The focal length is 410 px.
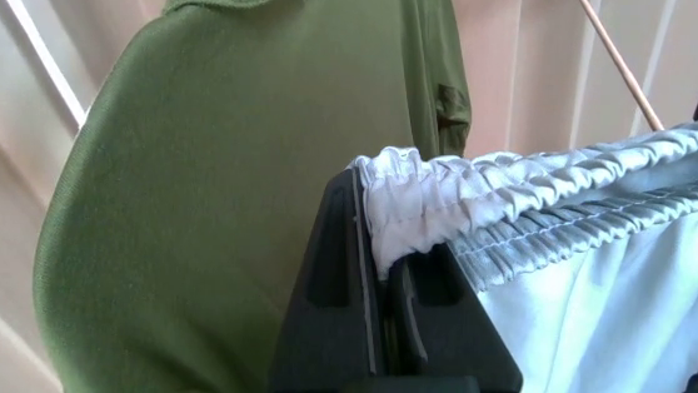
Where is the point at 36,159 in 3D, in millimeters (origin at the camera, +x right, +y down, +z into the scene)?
(-404, -48, 501)

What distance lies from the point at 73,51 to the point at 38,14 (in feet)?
0.15

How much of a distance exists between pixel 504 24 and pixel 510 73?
0.252ft

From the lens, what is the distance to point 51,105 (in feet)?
1.54

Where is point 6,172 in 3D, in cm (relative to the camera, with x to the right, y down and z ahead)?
(-44.9, -3.2, 50.5)

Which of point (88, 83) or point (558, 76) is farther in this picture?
point (558, 76)

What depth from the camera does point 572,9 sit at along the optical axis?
58.5cm

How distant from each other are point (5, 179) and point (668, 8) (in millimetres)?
1000

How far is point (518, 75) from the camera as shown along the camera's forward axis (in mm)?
632

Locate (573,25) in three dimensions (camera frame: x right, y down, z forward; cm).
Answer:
(33.0, -25.2, 60.0)

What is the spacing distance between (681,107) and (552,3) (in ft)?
1.26

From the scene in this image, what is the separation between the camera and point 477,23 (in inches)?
22.48

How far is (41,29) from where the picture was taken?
428 millimetres

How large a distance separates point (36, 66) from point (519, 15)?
0.62 meters

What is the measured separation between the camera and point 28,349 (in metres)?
0.66

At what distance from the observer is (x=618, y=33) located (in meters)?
0.64

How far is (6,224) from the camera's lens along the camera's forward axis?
53.5cm

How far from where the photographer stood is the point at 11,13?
1.349 ft

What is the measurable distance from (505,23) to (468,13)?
2.46 inches
